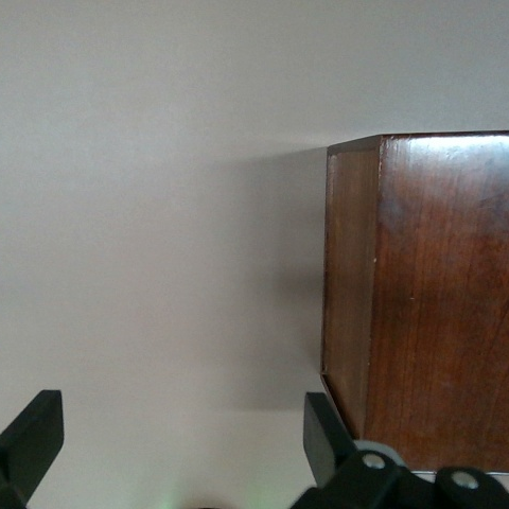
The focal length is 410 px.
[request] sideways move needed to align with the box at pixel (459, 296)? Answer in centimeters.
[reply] 24.9 to the right
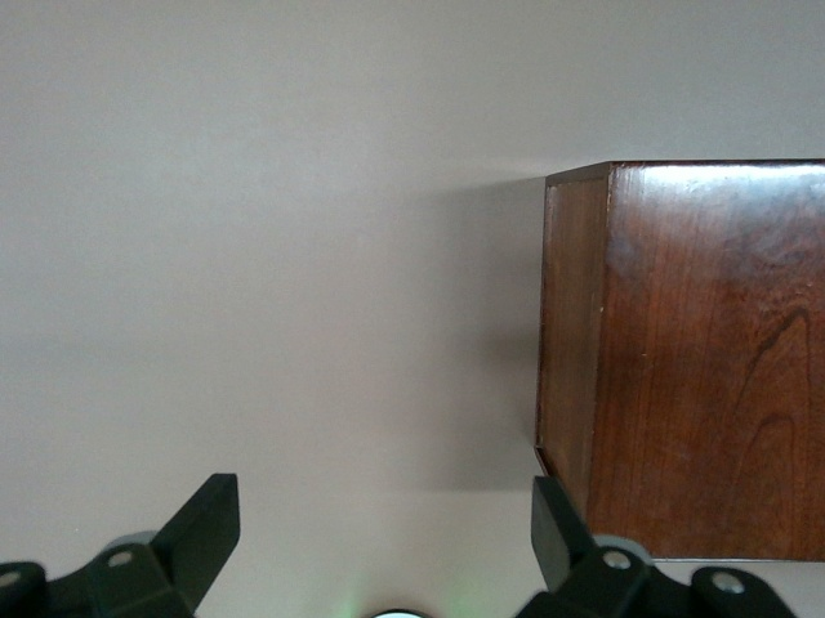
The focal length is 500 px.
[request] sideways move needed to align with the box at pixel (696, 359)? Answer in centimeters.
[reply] 23.9 to the right
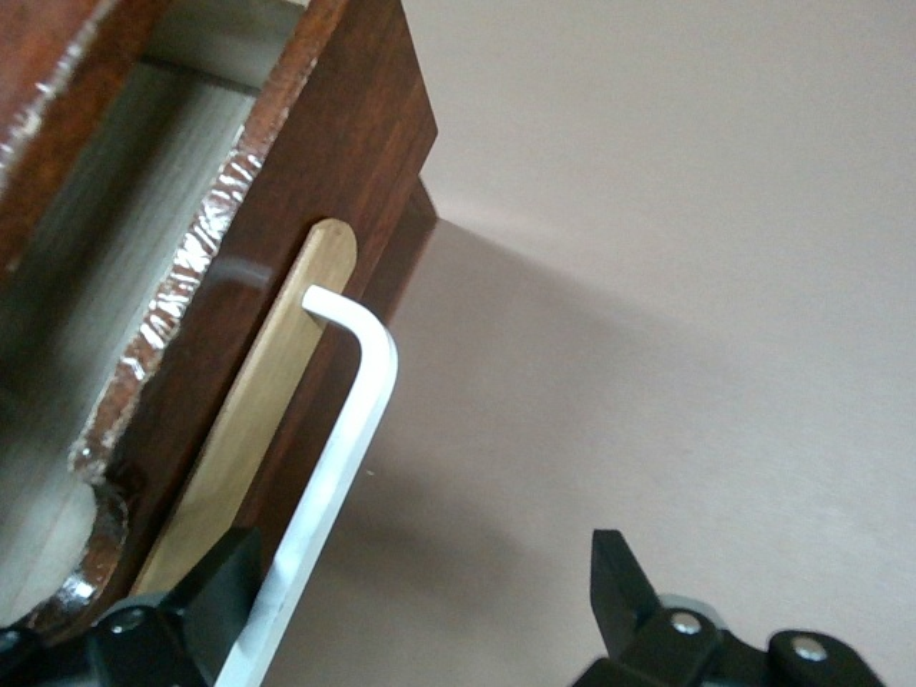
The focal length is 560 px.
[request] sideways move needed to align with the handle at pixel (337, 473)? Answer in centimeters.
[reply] 2.1 to the left
